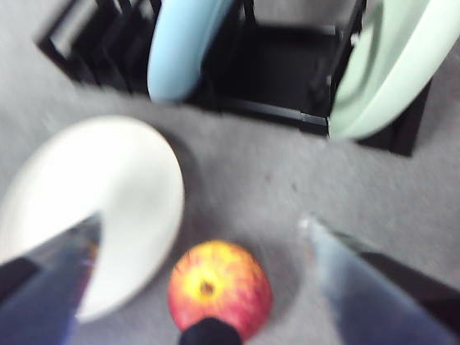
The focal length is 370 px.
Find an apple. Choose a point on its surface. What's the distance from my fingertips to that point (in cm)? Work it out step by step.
Where the fingertips would meet: pixel (204, 222), depth ≈ 13.4 cm
Apple: pixel (220, 285), depth ≈ 24.2 cm
Forward = object depth − fingertip depth = 24.2 − 13.4 = 10.8 cm
Right of the fingertips ≈ 1.1 cm
Down from the fingertips ≈ 6.2 cm
Distance = √(forward² + right² + down²) = √(10.8² + 1.1² + 6.2²) = 12.5 cm
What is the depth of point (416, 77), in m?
0.194
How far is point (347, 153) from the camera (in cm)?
32.1
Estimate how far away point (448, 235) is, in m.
0.269
